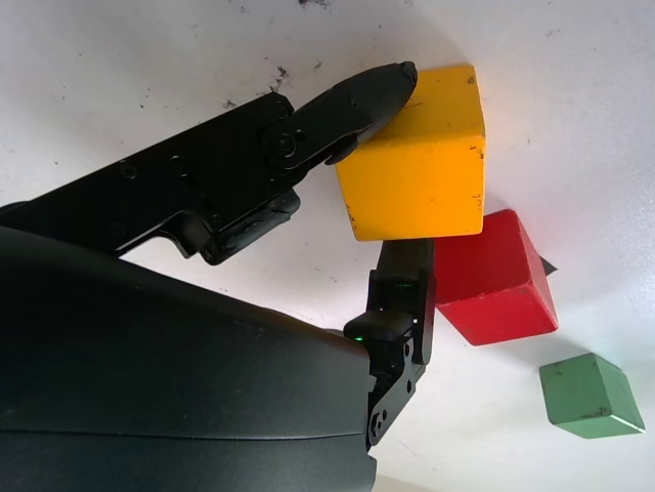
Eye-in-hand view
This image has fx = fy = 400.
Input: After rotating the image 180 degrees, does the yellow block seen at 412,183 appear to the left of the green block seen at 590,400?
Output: No
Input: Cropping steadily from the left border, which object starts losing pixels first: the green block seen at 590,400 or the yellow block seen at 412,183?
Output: The yellow block
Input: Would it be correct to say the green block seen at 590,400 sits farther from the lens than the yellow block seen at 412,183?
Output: Yes
